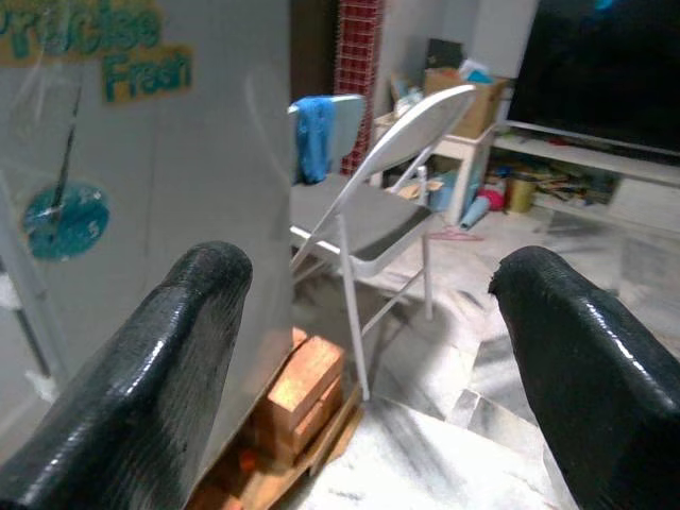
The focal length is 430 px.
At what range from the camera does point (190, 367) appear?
67mm

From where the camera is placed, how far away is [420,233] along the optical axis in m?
1.13

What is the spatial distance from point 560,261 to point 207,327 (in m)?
0.07

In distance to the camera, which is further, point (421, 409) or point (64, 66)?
point (421, 409)

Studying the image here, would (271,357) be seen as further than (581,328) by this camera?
Yes

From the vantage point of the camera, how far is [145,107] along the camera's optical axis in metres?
0.40

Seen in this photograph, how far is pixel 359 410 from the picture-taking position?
1055mm

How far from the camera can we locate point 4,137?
302 mm

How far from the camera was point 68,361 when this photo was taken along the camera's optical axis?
403mm

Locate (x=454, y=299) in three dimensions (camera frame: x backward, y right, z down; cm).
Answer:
(-147.3, 40.3, 16.9)

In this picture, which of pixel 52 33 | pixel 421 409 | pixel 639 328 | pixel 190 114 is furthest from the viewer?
pixel 421 409

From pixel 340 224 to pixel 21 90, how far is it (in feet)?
2.06

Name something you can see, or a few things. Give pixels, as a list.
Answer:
- folding chair [372,202]

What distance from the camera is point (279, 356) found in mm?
877

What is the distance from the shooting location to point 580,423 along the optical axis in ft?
0.23

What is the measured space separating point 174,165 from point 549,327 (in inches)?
17.69

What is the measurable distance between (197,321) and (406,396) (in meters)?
1.11

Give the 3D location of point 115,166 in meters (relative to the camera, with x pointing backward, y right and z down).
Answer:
(-0.389, -0.204, -0.077)
